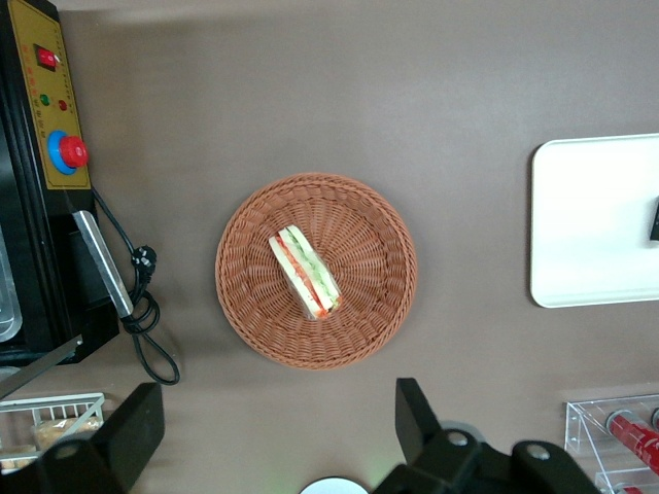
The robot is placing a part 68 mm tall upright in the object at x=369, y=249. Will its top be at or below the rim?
No
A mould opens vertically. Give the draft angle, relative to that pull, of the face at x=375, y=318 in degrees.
50
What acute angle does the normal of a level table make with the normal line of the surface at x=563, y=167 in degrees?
0
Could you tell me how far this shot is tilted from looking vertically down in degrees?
9
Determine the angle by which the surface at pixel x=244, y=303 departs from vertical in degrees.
39
